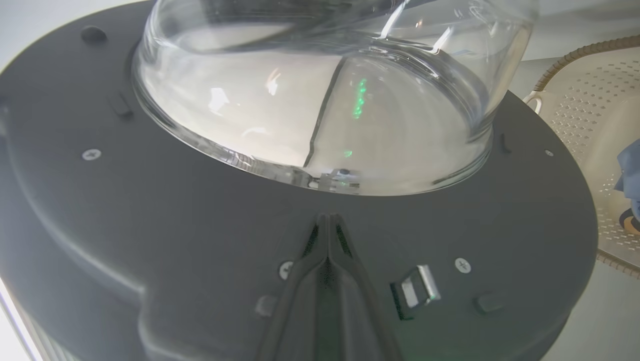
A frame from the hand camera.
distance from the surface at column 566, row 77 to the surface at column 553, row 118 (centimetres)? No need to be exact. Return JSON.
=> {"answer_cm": 6}
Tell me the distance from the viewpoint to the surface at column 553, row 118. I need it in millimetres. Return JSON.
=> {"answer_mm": 345}
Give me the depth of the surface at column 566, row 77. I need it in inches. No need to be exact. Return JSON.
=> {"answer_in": 12}
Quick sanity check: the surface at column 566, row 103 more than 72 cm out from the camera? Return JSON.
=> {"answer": false}
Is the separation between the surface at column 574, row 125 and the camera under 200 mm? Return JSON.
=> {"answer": false}
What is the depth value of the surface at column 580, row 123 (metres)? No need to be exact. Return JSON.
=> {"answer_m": 0.34}
